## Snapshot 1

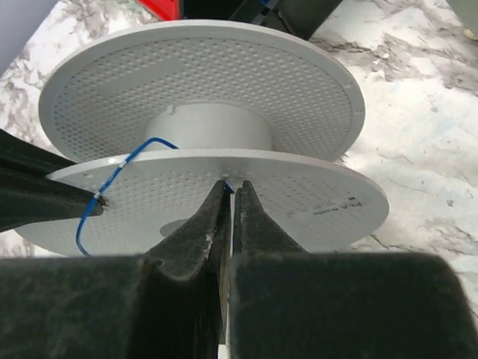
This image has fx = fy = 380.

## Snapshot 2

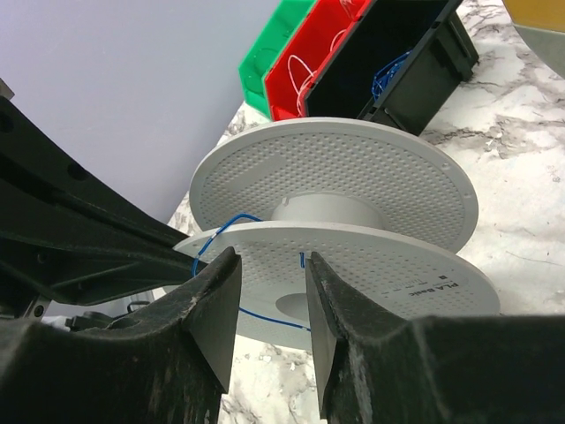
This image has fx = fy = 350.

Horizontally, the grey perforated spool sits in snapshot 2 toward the right.
